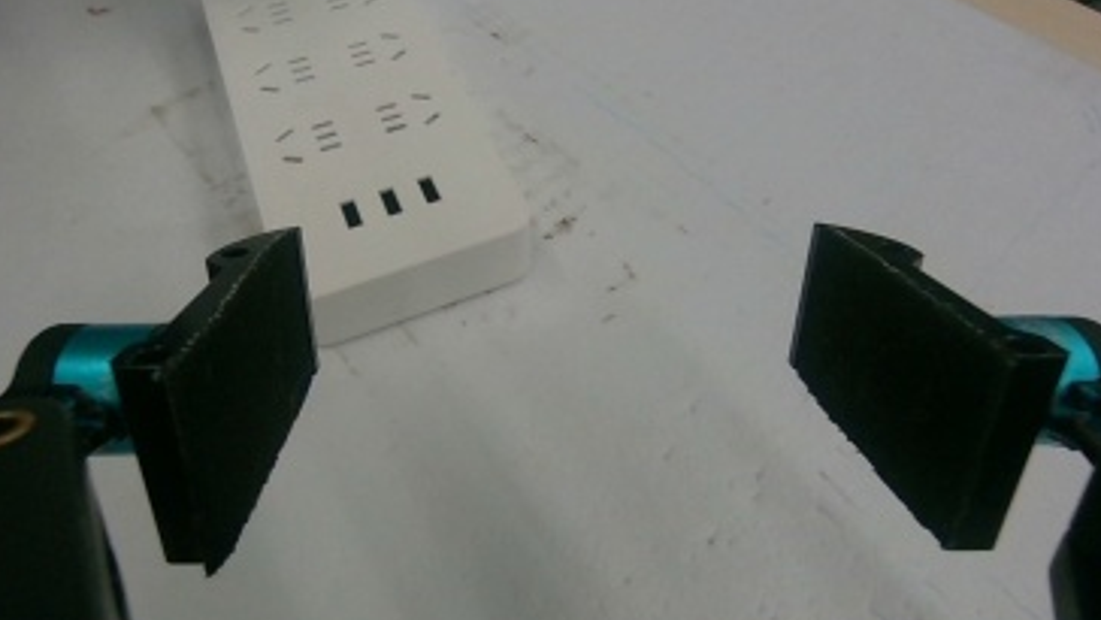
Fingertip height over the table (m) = 0.102
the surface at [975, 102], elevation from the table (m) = 0.000
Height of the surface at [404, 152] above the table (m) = 0.030
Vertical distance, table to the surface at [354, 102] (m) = 0.030
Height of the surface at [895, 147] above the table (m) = 0.000
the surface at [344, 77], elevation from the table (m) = 0.029
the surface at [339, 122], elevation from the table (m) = 0.029
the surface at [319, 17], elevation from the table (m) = 0.029
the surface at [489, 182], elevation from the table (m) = 0.030
